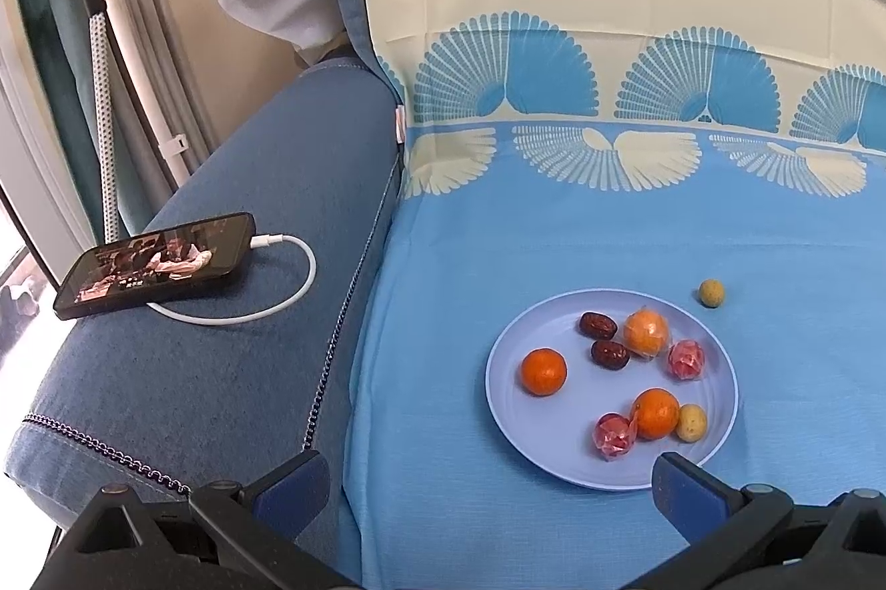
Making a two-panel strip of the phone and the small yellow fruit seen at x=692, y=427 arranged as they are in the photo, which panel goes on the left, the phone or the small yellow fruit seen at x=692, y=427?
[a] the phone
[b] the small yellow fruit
[a] the phone
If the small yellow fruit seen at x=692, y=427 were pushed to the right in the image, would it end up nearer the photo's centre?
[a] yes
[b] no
[b] no
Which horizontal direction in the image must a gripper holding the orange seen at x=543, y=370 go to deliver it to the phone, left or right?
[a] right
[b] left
[b] left
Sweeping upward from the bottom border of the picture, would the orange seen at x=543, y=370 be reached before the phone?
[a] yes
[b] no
[a] yes
